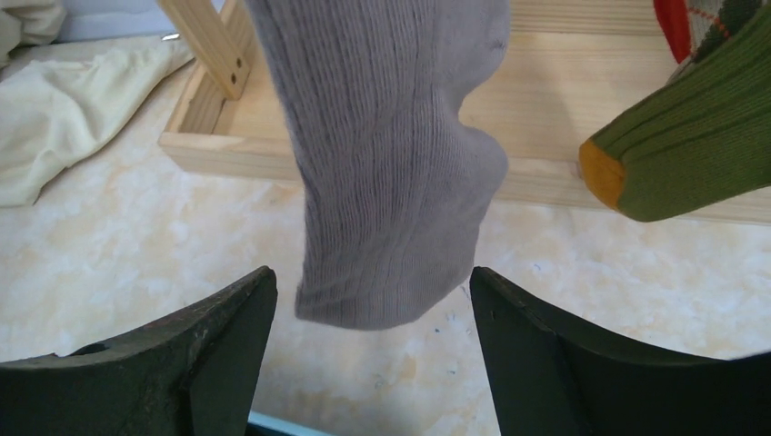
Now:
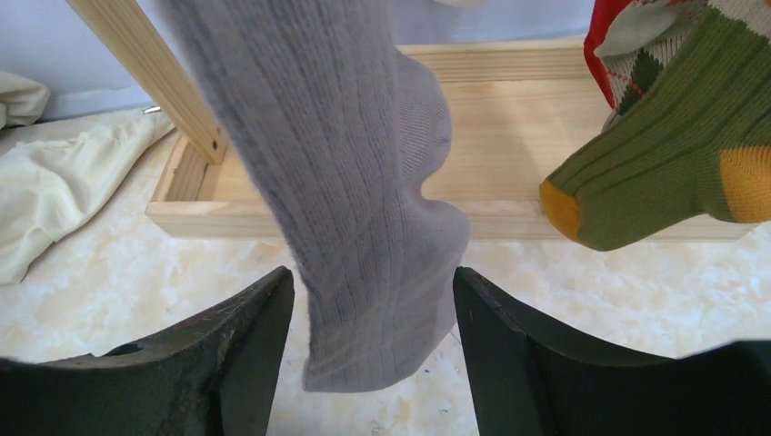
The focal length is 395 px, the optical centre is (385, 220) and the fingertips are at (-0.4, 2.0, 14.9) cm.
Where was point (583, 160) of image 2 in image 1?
[639, 116]
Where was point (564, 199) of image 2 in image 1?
[607, 162]
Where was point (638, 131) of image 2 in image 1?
[717, 81]
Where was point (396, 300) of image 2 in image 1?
[411, 233]
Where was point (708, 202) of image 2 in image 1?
out of view
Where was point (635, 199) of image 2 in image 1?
[695, 163]
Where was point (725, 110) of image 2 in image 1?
out of view
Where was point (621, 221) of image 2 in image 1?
[673, 188]
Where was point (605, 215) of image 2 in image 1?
[654, 181]
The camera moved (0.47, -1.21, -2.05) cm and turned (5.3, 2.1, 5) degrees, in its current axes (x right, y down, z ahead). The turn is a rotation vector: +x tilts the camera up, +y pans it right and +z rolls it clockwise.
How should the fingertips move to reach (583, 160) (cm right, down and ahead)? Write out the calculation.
Match in image 1: (639, 116)
Lens distortion: small
Without the rotation = (639, 116) rotated by (-5.3, -2.1, -5) degrees = (606, 136)
Disparity in y = 136 - 160 = -24 px
Pixels from centre = 136 - 220 = -84 px
Depth = (focal length × move down - pixels from centre × move ahead) / disparity = (395 × (-1.21) - (-84) × (-2.05)) / (-24) = (-477.95 - 172.2) / (-24) = -650.15 / (-24) = 27.1 cm
Right of the camera = (x - centre x) × depth / focal length = (583 - 385) × 27.1 / 395 = 13.6 cm
Down from the camera = (y - centre y) × depth / focal length = (160 - 220) × 27.1 / 395 = -4.1 cm
Offset = (right, down, depth) - fingertips = (13.6, -4.1, 27.1) - (-0.4, 2.0, 14.9) = (14.0, -6.1, 12.2) cm
If I closed now, would that point be between the fingertips? no
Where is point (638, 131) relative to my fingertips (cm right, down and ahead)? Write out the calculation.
Match in image 1: (717, 81)
Lens distortion: small
Without the rotation = (717, 81) rotated by (-5.3, -2.1, -5) degrees = (673, 98)
Disparity in x = 673 - 638 = 35 px
Pixels from centre = 673 - 385 = 288 px
Depth = (focal length × move right - pixels from centre × move ahead) / disparity = (395 × 0.47 - 288 × (-2.05)) / 35 = (185.65 - (-590.4)) / 35 = 776.05 / 35 = 22.2 cm
Right of the camera ≈ 14.4 cm
Down from the camera ≈ -5.1 cm
Offset = (right, down, depth) - fingertips = (14.4, -5.1, 22.2) - (-0.4, 2.0, 14.9) = (14.8, -7.1, 7.3) cm
If I closed now, would that point be between the fingertips? no
